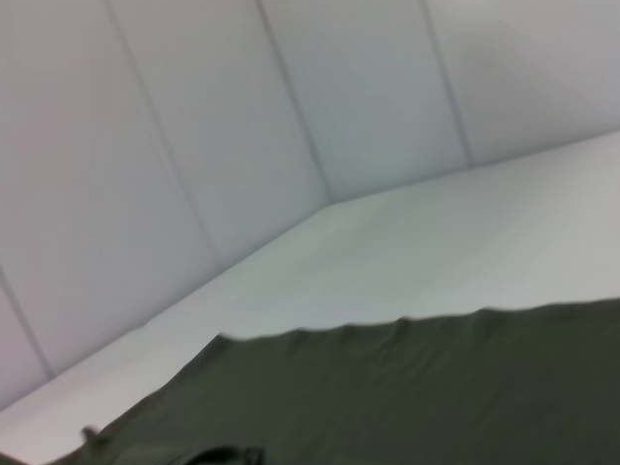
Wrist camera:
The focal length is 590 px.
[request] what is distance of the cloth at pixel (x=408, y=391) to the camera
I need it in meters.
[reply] 0.467 meters.
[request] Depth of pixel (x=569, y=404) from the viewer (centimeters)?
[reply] 37.0 centimeters.
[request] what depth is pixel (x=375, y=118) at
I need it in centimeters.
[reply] 129.7 centimeters.
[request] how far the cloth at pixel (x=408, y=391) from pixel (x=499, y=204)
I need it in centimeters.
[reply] 49.2 centimeters.
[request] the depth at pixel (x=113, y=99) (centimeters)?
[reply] 109.3 centimeters.
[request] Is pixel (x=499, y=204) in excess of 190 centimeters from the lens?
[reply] No.
